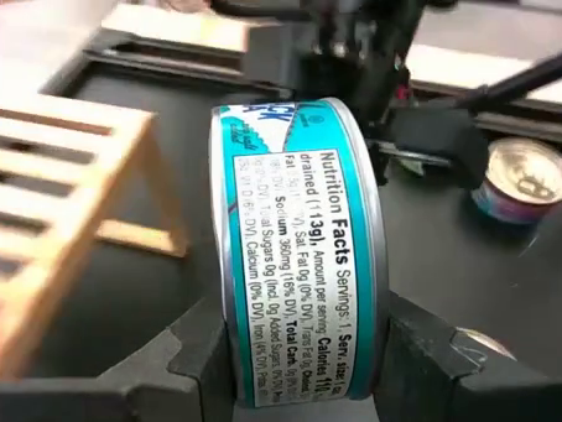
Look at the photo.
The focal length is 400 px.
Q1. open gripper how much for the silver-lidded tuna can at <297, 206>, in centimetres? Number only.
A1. 3.4

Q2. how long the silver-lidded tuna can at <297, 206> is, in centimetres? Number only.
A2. 7.0

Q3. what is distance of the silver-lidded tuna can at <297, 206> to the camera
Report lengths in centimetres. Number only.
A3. 8.1

